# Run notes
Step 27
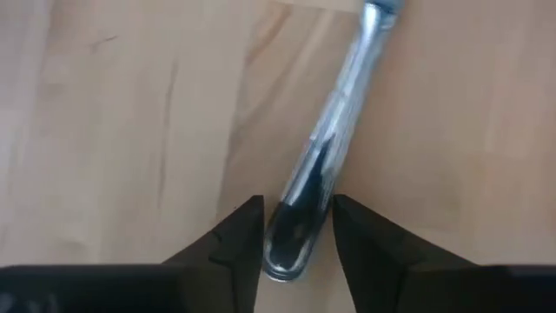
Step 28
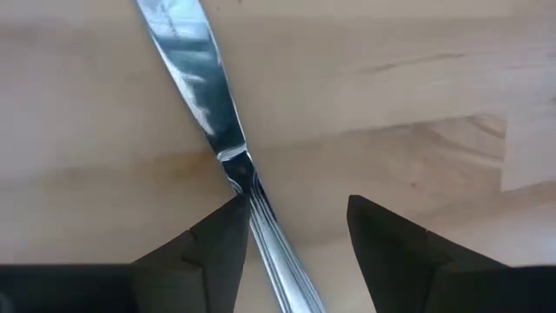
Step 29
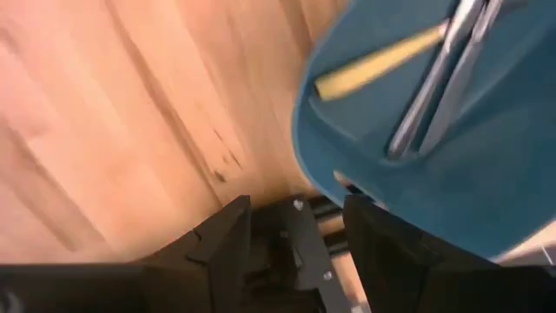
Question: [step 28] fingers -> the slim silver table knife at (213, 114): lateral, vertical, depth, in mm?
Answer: I'd say 33 millimeters left, 35 millimeters up and 4 millimeters forward.

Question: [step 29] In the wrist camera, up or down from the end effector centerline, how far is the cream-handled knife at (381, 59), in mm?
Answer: Shift 50 millimeters up to line up.

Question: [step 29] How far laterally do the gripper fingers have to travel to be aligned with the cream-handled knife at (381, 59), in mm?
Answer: Maybe 81 millimeters right.

